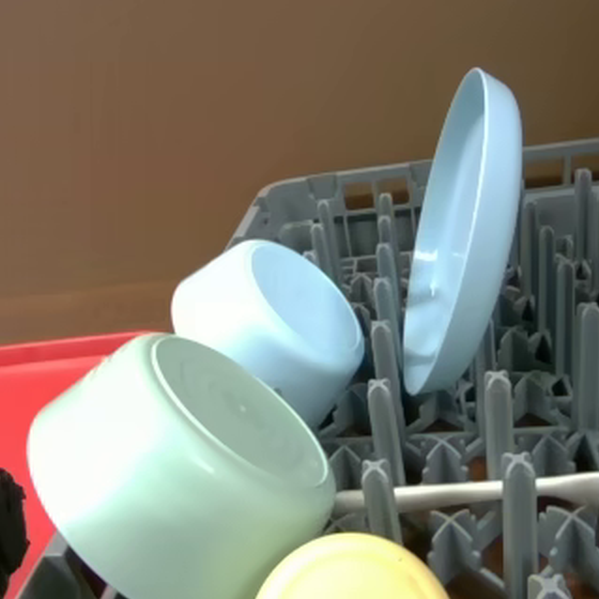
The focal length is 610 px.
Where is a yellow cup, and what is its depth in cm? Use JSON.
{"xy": [350, 577], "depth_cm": 16.9}
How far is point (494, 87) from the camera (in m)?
0.302
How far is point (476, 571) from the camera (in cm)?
27.1
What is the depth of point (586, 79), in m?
0.530
